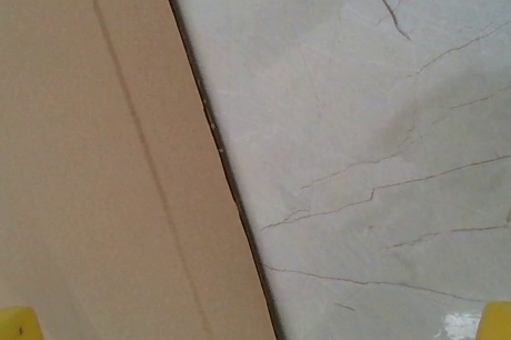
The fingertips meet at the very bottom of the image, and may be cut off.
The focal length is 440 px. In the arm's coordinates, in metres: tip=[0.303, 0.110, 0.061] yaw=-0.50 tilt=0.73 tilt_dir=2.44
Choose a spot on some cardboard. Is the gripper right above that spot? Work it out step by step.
Cardboard: pixel (60, 110)
Where the gripper would land: (371, 238)
Offset right in the picture ≈ -0.189 m
Offset up in the picture ≈ 0.014 m
Picture right, in the arm's axes = (cos(yaw), sin(yaw)) = (cos(-0.50), sin(-0.50)) = (0.878, -0.479)
Picture up, in the arm's axes = (-sin(yaw), cos(yaw)) = (0.479, 0.878)
Move = offset right × picture right + offset up × picture up = -0.189 × (0.878, -0.479) + 0.014 × (0.479, 0.878) = (-0.159, 0.103) m
Target = tip + move = (0.303, 0.110) + (-0.159, 0.103) = (0.144, 0.213) m
Length of the move = √((-0.159)² + 0.103²) = 0.189 m
Lined up (within 0.02 m)? 0.189 ≥ 0.02, so no
